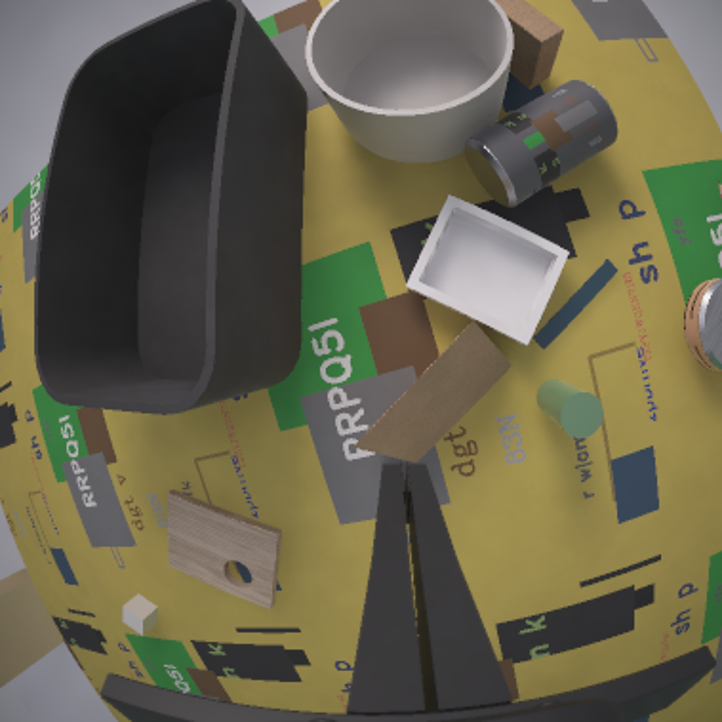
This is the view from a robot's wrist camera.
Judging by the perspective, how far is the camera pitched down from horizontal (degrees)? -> 77
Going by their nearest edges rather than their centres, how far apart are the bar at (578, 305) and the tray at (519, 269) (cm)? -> 0.5
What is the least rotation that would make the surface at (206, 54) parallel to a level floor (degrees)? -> 90
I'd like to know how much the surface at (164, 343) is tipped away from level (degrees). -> 0
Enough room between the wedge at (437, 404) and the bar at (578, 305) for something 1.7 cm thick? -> Yep.
